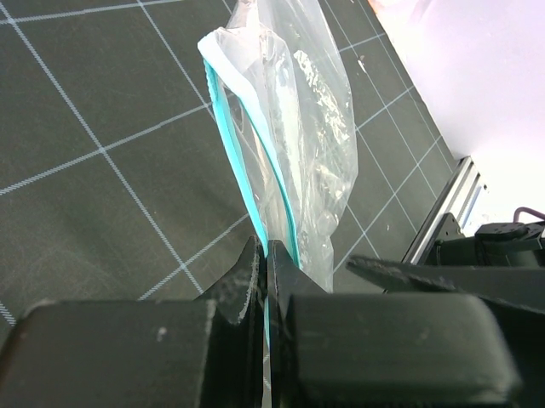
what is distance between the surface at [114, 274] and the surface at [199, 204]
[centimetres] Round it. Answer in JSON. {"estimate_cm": 9}
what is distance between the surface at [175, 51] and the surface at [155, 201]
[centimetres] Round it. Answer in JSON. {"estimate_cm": 15}
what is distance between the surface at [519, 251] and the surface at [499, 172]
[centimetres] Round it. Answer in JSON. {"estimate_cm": 38}
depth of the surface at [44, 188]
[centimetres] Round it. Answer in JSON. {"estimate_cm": 22}
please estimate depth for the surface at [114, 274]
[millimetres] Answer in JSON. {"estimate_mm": 234}
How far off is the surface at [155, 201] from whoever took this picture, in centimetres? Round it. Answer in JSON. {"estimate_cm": 27}
